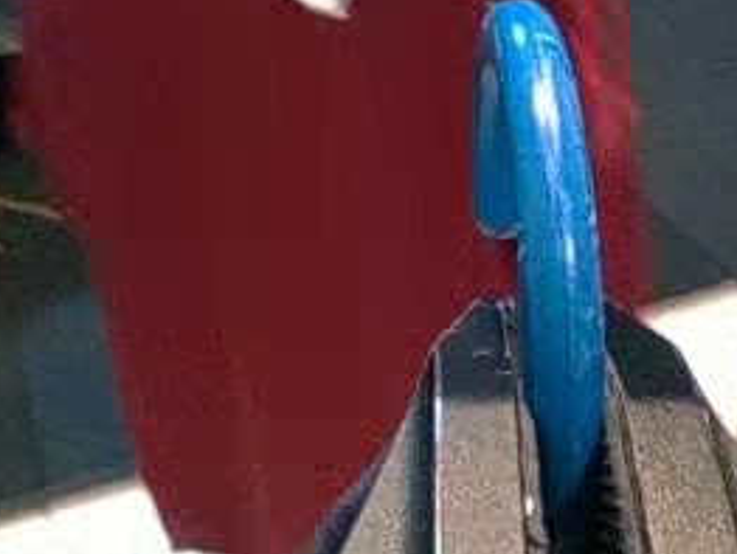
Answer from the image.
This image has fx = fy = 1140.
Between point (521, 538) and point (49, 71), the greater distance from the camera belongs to point (49, 71).
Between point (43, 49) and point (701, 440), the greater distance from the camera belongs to point (43, 49).
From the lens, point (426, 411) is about 8.7 cm away.
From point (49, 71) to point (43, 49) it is 1.5 cm.
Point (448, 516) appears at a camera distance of 7.5 cm.
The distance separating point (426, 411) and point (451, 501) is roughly 1.1 cm.
